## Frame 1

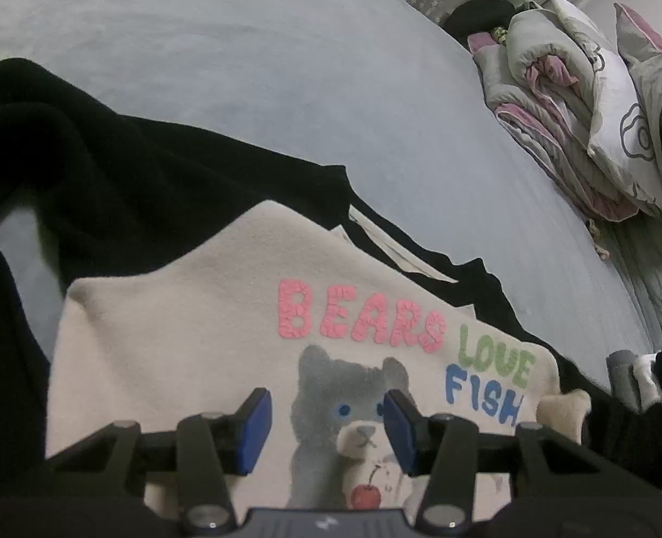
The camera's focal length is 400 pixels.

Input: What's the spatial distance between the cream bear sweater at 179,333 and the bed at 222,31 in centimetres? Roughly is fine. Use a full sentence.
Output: The bed at 222,31 lies at a distance from the cream bear sweater at 179,333 of about 29 cm.
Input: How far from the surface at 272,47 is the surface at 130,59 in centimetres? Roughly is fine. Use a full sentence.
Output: The segment joining the surface at 130,59 and the surface at 272,47 has a length of 16 cm.
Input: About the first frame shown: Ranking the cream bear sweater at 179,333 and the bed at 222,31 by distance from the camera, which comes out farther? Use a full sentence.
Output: As for the cream bear sweater at 179,333 and the bed at 222,31, the farther away is the bed.
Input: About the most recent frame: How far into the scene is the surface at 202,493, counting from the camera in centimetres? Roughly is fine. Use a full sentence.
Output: The distance from the camera to the surface at 202,493 is 6 cm.
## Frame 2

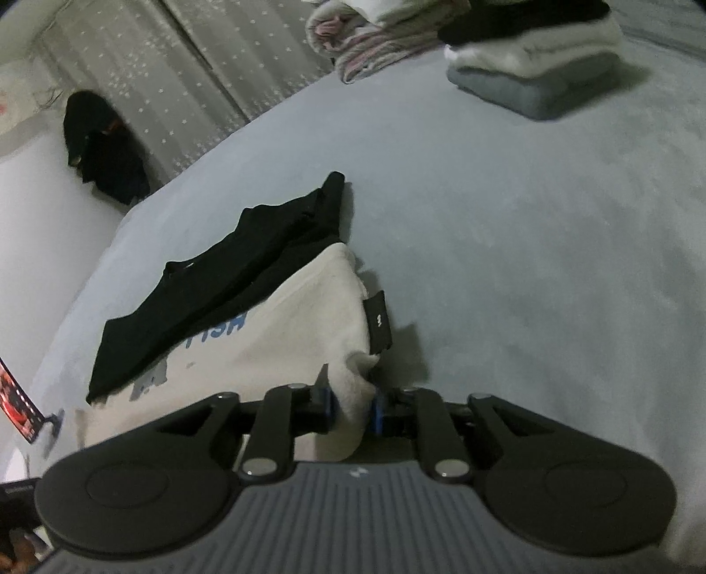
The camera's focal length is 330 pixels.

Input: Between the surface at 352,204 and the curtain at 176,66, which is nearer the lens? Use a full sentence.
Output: In the depth comparison of the curtain at 176,66 and the surface at 352,204, the closer one is the surface at 352,204.
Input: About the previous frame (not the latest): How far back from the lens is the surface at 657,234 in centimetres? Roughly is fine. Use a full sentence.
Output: The distance from the camera to the surface at 657,234 is 78 cm.
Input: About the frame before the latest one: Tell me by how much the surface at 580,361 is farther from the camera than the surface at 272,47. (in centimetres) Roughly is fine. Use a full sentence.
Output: The depth of the surface at 580,361 exceeds that of the surface at 272,47 by 6 cm.
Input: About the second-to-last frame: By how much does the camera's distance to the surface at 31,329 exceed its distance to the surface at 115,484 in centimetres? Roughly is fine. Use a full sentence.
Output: The surface at 31,329 is more remote from the camera than the surface at 115,484 by 5 cm.
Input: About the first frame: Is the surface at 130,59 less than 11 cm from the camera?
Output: no
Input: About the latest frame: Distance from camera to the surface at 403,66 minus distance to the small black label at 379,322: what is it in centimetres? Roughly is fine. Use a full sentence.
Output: Along the optical axis, the surface at 403,66 lies beyond the small black label at 379,322 by 52 cm.
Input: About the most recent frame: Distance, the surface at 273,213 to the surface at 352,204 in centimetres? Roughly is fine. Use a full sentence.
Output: In the real scene, the surface at 273,213 and the surface at 352,204 are separated by 11 cm, point to point.
